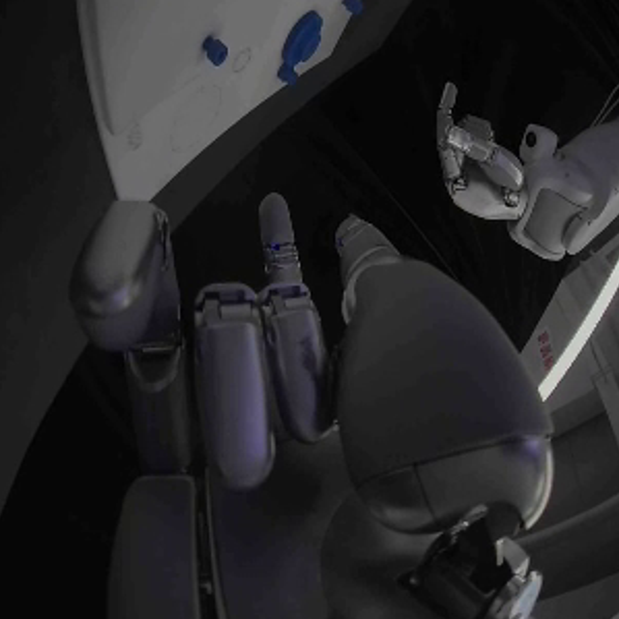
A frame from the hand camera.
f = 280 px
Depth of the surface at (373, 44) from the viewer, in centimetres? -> 57.8 cm
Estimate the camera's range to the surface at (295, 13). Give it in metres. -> 0.215 m
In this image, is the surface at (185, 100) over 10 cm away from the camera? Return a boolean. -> true
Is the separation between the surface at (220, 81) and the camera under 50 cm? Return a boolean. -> true
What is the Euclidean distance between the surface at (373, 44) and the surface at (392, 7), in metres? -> 0.127 m
